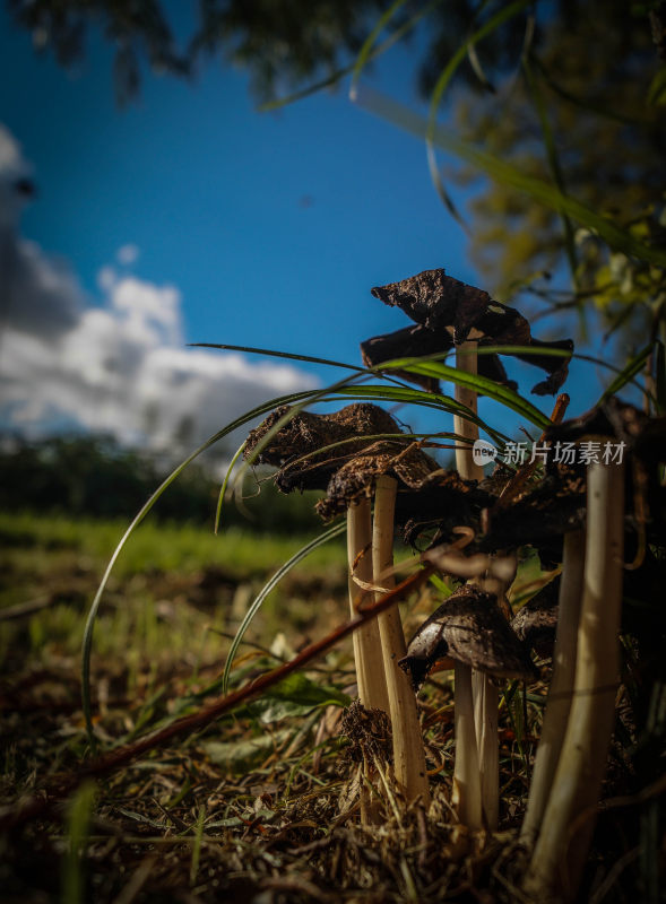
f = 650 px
**Looking at the picture, what's the actual width of the mushroom stem @ (477,680)?**
0.7 centimetres

**How wide does the mushroom @ (465,332) measure?**
4.6 centimetres

**How long does the mushroom @ (465,332) measure from end to end?**
13.3 centimetres

**Find the real distance, not the image one, between the mushroom stem @ (477,680) and the mushroom @ (465,332).**
8.2 centimetres

